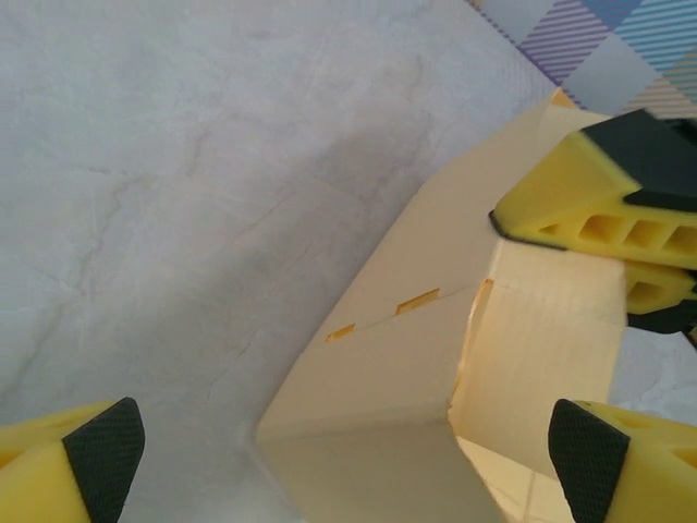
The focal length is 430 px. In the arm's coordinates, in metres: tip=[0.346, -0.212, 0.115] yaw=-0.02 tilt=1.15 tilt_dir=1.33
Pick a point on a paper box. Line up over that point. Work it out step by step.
Paper box: pixel (410, 414)
Spot straight below the gripper: (234, 493)
Error right in the image: about 0.023 m
Error up in the image: about 0.007 m
Image right, in the arm's axes = (cos(yaw), sin(yaw)) = (cos(-0.02), sin(-0.02)) = (1.000, -0.020)
Image up, in the arm's axes = (-sin(yaw), cos(yaw)) = (0.020, 1.000)
Move = error right * image right + error up * image up = 0.023 * (1.000, -0.020) + 0.007 * (0.020, 1.000) = (0.023, 0.007) m
Target = tip + move = (0.346, -0.212) + (0.023, 0.007) = (0.369, -0.205) m
Distance to move = sqrt(0.023^2 + 0.007^2) = 0.024 m
Lined up before the move (within 0.02 m)? 0.024 >= 0.02, so no
